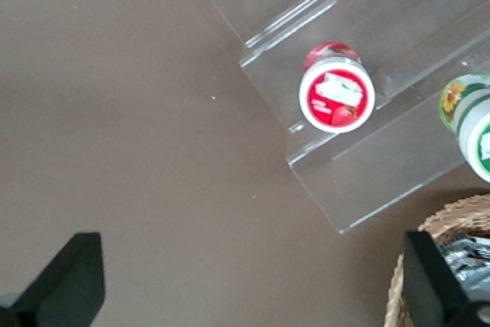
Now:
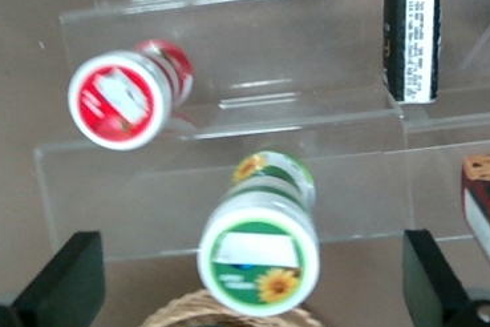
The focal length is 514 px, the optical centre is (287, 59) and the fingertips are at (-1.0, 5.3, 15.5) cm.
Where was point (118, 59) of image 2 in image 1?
[325, 66]
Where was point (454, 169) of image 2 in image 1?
out of view
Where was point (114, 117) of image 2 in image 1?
[341, 108]
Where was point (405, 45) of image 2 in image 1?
out of view
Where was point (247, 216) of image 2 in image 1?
out of view
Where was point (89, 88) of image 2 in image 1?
[314, 97]
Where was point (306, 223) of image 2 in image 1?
out of view
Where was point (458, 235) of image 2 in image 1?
out of view
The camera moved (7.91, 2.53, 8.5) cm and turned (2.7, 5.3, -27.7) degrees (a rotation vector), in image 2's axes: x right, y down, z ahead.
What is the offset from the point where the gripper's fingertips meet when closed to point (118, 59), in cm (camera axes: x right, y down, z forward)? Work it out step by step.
Match in image 1: (325, 66)
Lens distortion: small
Without the rotation = (325, 66) rotated by (-2.7, -5.3, 27.7) degrees = (266, 95)
Parallax in x = 266 - 118 = 148 px
Pixels from centre = 266 - 287 = -21 px
Depth = (focal length * move right - pixels from centre * move ahead) / parallax = (514 * 7.91 - (-21) * 8.5) / 148 = (4065.74 - (-178.5)) / 148 = 4244.24 / 148 = 28.7 cm
Right of the camera = (x - centre x) * depth / focal length = (118 - 287) * 28.7 / 514 = -9.4 cm
Down from the camera = (y - centre y) * depth / focal length = (59 - 59) * 28.7 / 514 = 0.0 cm
Offset = (right, down, depth) - fingertips = (-9.4, 0.0, 28.7) - (-1.0, 5.3, 15.5) = (-8.4, -5.3, 13.2) cm
Between the fingers? no
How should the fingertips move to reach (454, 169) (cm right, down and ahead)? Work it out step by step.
Match in image 1: out of view, so can't triangulate
Estimated depth ~ 31.8 cm
Right of the camera = (x - centre x) * depth / focal length = (454 - 287) * 31.8 / 514 = 10.3 cm
Down from the camera = (y - centre y) * depth / focal length = (169 - 59) * 31.8 / 514 = 6.8 cm
Offset = (right, down, depth) - fingertips = (10.3, 6.8, 31.8) - (-1.0, 5.3, 15.5) = (11.3, 1.5, 16.3) cm
Between the fingers? no
